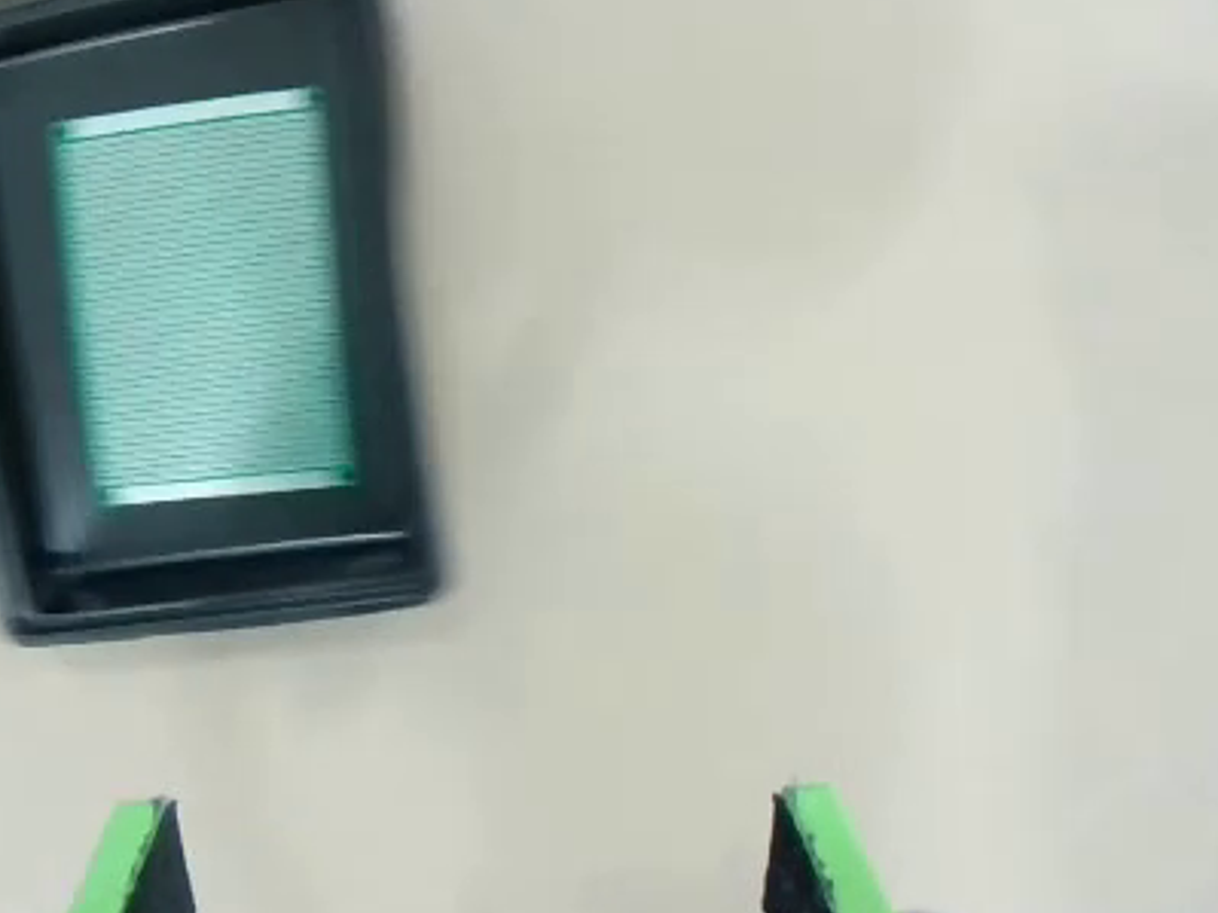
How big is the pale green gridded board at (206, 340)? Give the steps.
Physical size ≈ 11.8 cm
Opposite edges: (185, 105), (220, 494)
Size in the image = √((220 - 185)² + (494 - 105)²) = 391 px
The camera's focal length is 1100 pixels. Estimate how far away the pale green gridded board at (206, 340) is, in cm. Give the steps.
Distance = focal length · physical size / size in the image = 1100 · 11.8 / 391 = 33.2 cm
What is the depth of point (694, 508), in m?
0.34
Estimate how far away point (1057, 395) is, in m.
0.33
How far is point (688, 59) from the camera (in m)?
0.30
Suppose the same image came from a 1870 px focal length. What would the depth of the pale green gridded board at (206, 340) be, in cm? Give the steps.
Distance = focal length · physical size / size in the image = 1870 · 11.8 / 391 = 56.4 cm
